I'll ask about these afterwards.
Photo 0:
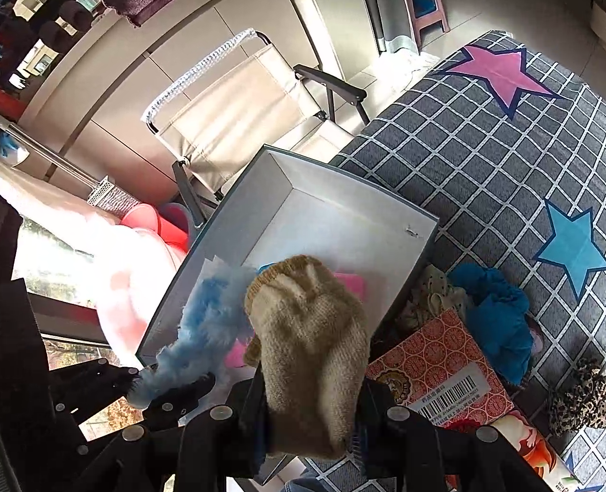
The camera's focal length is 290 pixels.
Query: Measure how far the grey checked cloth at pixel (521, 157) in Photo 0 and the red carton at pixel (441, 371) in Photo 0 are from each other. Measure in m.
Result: 0.336 meters.
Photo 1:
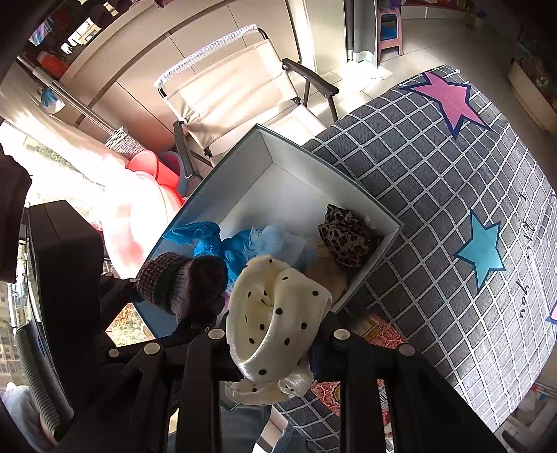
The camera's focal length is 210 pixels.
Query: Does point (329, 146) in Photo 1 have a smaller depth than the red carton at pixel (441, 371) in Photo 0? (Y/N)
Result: N.
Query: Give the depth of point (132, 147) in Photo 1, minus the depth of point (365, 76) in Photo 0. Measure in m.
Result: -0.445 meters.
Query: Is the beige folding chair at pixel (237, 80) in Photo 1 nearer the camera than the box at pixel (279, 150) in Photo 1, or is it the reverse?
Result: The box.
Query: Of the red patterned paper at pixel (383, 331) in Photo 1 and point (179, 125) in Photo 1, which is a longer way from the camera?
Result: Point (179, 125) in Photo 1.
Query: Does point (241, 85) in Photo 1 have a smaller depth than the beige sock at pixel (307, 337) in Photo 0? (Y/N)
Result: N.
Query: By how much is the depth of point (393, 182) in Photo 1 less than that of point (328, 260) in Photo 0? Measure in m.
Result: 0.058 meters.
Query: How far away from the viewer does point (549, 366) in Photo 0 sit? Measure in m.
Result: 0.218 meters.
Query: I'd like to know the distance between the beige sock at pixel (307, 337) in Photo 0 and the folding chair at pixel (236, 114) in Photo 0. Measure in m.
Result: 0.784 meters.
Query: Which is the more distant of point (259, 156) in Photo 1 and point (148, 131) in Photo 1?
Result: Point (148, 131) in Photo 1.
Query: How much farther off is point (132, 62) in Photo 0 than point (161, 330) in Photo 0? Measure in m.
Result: 0.420 meters.
